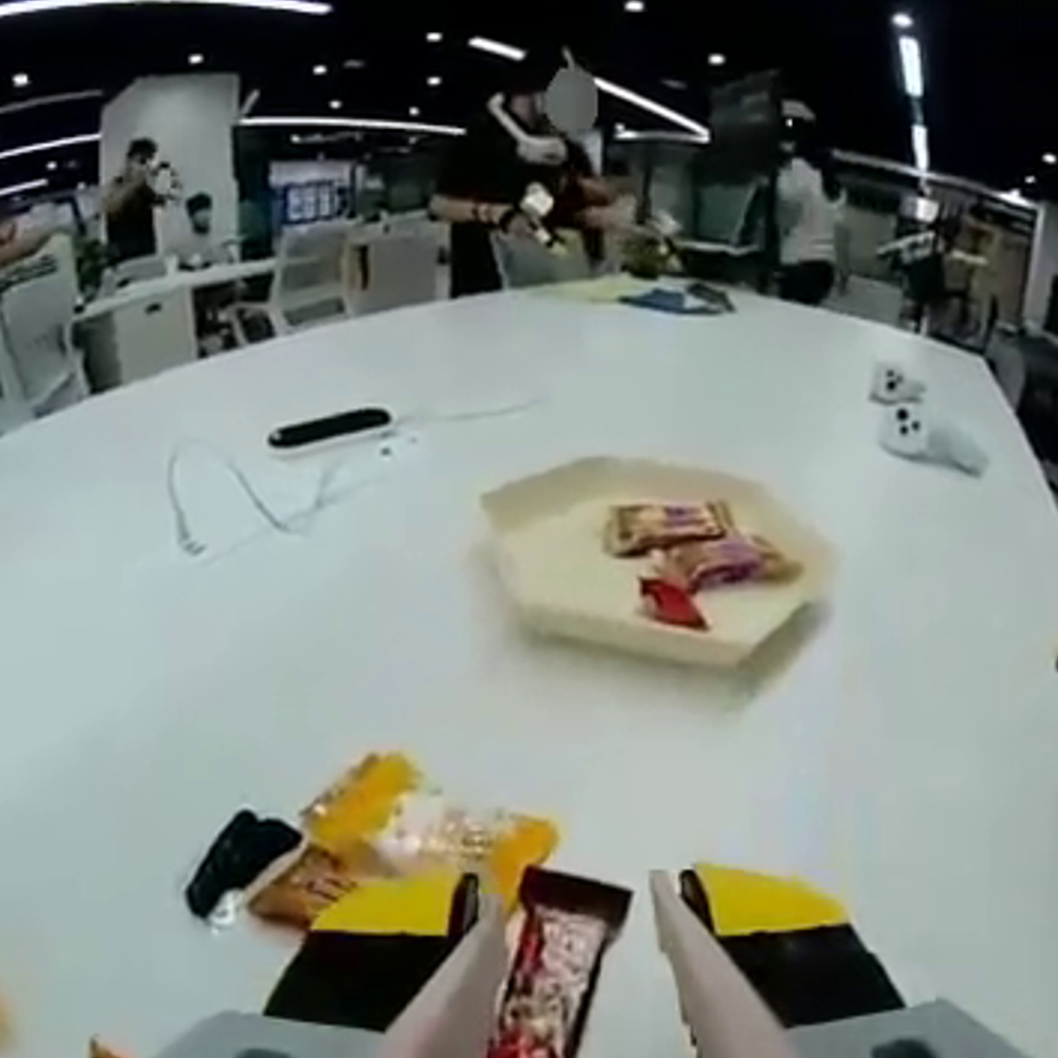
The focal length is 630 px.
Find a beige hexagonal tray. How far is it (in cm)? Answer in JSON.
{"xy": [530, 530], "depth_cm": 40.9}
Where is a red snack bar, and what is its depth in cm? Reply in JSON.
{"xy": [575, 916], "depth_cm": 18.3}
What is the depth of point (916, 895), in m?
0.197
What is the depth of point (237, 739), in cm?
24.8
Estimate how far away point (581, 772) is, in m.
0.251
